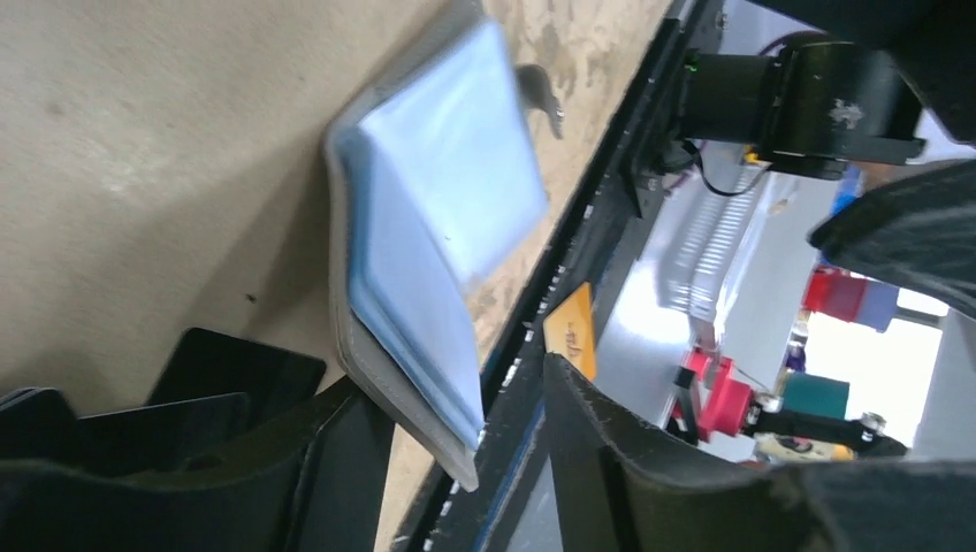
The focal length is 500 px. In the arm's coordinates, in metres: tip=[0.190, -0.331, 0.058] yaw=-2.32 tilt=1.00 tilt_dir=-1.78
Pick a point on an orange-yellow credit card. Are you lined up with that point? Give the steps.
Orange-yellow credit card: at (567, 327)
Where the gripper would land, going straight down: (453, 354)
Offset right in the picture ≈ 0.170 m
Offset up in the picture ≈ -0.077 m (as if seen from straight overhead; perspective puts the point's pixel above the landing spot)
Picture right, in the arm's axes = (cos(yaw), sin(yaw)) = (cos(-2.32), sin(-2.32)) = (-0.681, -0.732)
Picture up, in the arm's axes = (-sin(yaw), cos(yaw)) = (0.732, -0.681)
Move = offset right × picture right + offset up × picture up = 0.170 × (-0.681, -0.732) + (-0.077) × (0.732, -0.681) = (-0.172, -0.072) m
New position = tip + move = (0.190, -0.331) + (-0.172, -0.072) = (0.018, -0.403) m
Distance to move = √((-0.172)² + (-0.072)²) = 0.186 m
Lined up (within 0.02 m)? 0.186 ≥ 0.02, so no
